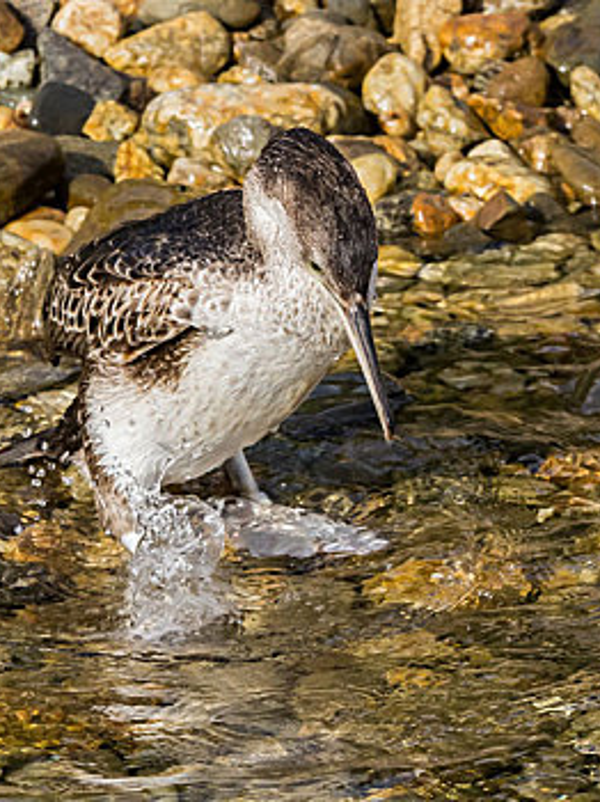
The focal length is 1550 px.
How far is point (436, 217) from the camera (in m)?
9.80
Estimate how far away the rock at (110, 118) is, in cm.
1075.8
